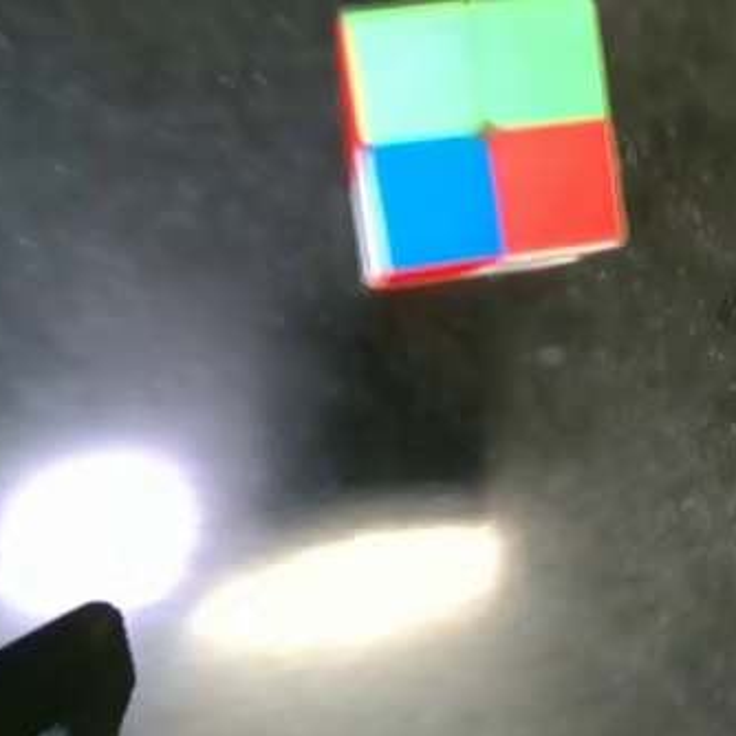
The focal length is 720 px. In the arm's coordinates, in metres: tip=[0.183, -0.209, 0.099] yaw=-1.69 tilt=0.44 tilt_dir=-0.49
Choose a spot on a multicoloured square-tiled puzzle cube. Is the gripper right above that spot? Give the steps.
Multicoloured square-tiled puzzle cube: pixel (483, 153)
Going straight down, the gripper lands at: (402, 484)
Offset right in the image ≈ 0.011 m
Offset up in the image ≈ 0.076 m
Image right, in the arm's axes = (cos(yaw), sin(yaw)) = (cos(-1.69), sin(-1.69)) = (-0.119, -0.993)
Image up, in the arm's axes = (-sin(yaw), cos(yaw)) = (0.993, -0.119)
Move = offset right × image right + offset up × image up = 0.011 × (-0.119, -0.993) + 0.076 × (0.993, -0.119) = (0.074, -0.020) m
Target = tip + move = (0.183, -0.209) + (0.074, -0.020) = (0.257, -0.229) m
Length of the move = √(0.074² + (-0.020)²) = 0.077 m
Lined up (within 0.02 m)? 0.077 ≥ 0.02, so no
